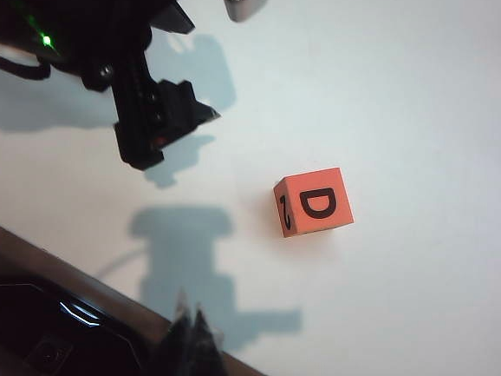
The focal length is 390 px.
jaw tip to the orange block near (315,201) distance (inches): 10.3
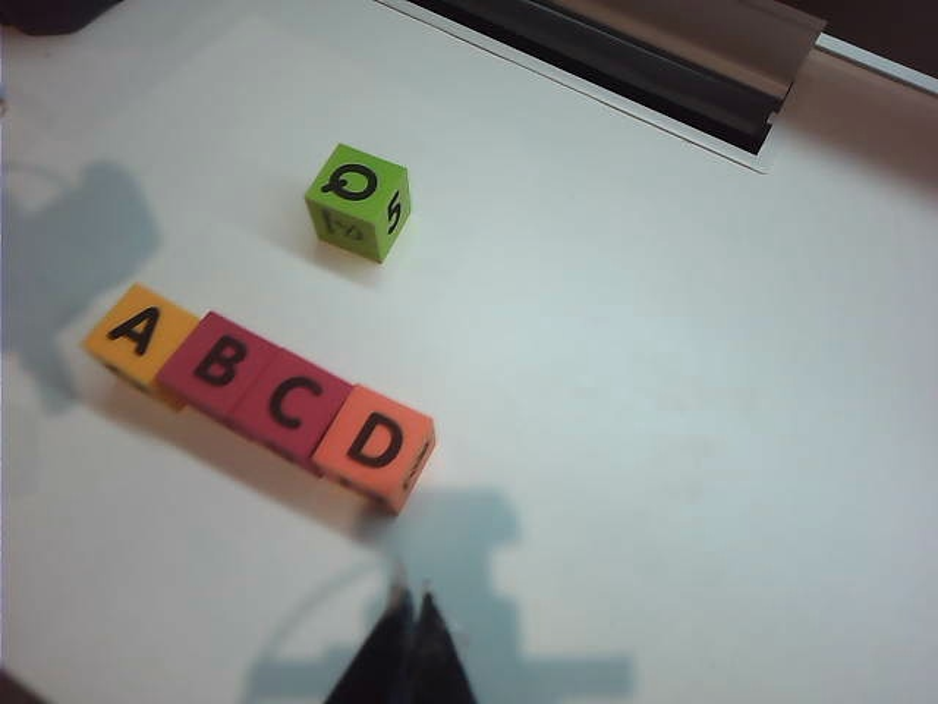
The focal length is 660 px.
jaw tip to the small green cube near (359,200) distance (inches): 14.8
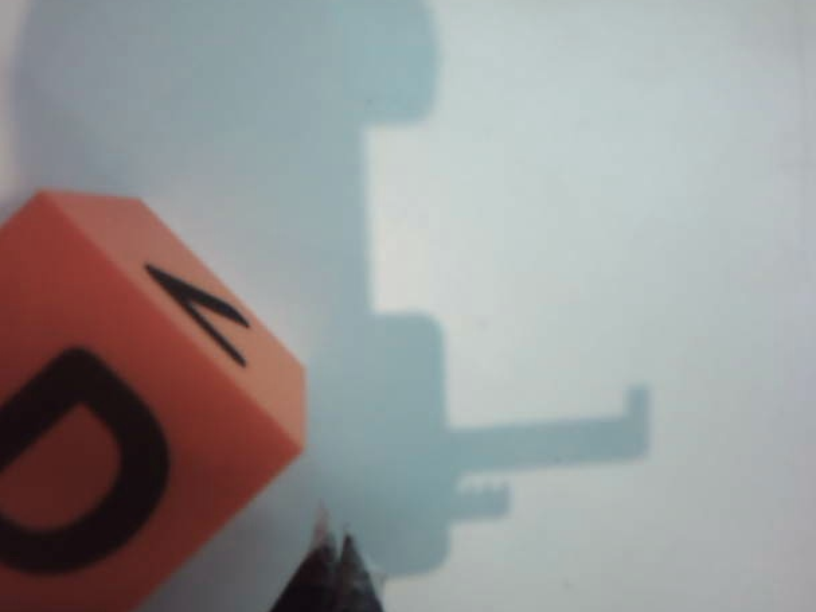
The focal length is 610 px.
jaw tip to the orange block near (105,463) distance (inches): 1.4
